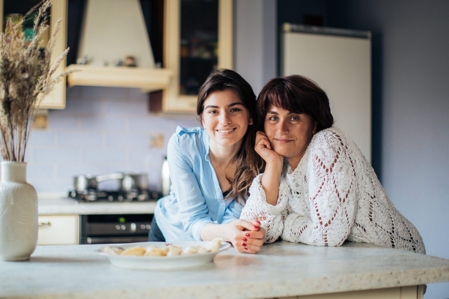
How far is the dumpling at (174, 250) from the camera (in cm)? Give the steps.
Opposite edges: (168, 250), (182, 250)
Physical span ~ 3.4 cm
Apparent span = 182 - 168 = 14 px
Focal length ~ 430 px
Distance from the camera = focal length * physical span / apparent span = 430 * 3.4 / 14 = 104.4 cm
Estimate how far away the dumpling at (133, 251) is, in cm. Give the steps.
Opposite edges: (122, 251), (145, 251)
Physical span ~ 5.5 cm
Apparent span = 145 - 122 = 23 px
Distance from the camera = focal length * physical span / apparent span = 430 * 5.5 / 23 = 102.8 cm
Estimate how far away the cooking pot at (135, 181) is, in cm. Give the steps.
Opposite edges: (120, 182), (148, 182)
Physical span ~ 20.2 cm
Apparent span = 148 - 120 = 28 px
Distance from the camera = focal length * physical span / apparent span = 430 * 20.2 / 28 = 310.2 cm
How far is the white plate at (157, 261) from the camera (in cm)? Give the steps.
Opposite edges: (99, 252), (225, 249)
Physical span ~ 29.0 cm
Apparent span = sqrt((225 - 99)**2 + (252 - 249)**2) = 126 px
Distance from the camera = focal length * physical span / apparent span = 430 * 29.0 / 126 = 99.0 cm
